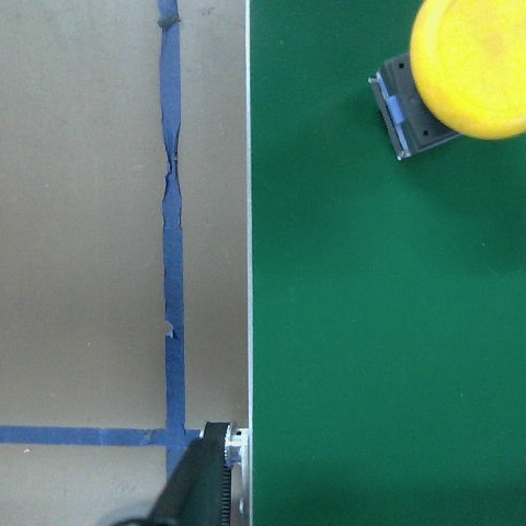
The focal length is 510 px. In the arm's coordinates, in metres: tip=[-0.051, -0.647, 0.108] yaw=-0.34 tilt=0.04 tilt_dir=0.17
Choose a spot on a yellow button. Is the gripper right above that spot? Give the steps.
Yellow button: at (495, 63)
Where the gripper would land: (360, 403)
Error right in the image ≈ 0.030 m
Error up in the image ≈ 0.108 m
Image right, in the arm's axes = (cos(yaw), sin(yaw)) = (cos(-0.34), sin(-0.34)) = (0.943, -0.333)
Image up, in the arm's axes = (-sin(yaw), cos(yaw)) = (0.333, 0.943)
Move = error right · image right + error up · image up = 0.030 · (0.943, -0.333) + 0.108 · (0.333, 0.943) = (0.064, 0.092) m
New position = tip + move = (-0.051, -0.647) + (0.064, 0.092) = (0.013, -0.555) m
Distance to move = √(0.064² + 0.092²) = 0.112 m
Lined up (within 0.02 m)? 0.112 ≥ 0.02, so no
